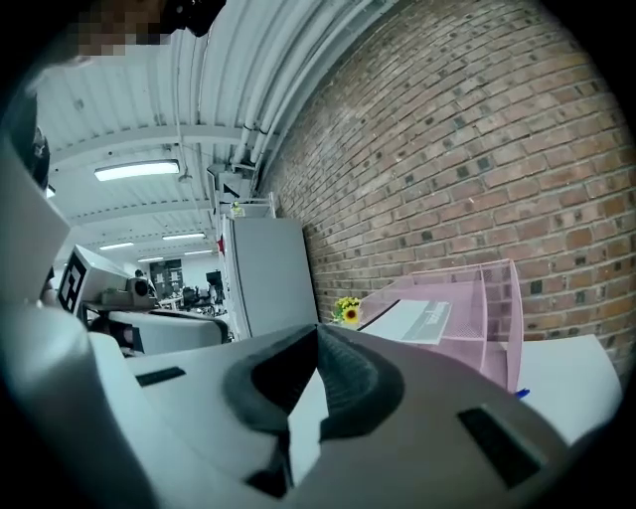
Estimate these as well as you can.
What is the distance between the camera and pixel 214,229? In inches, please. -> about 128.9 inches
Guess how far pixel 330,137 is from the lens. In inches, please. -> about 32.4 inches
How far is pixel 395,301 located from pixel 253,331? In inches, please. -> about 31.6 inches
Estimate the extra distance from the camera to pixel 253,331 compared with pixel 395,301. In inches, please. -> about 17.3 inches
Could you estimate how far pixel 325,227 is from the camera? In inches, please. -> about 38.7 inches
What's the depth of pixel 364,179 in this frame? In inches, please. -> about 26.9 inches
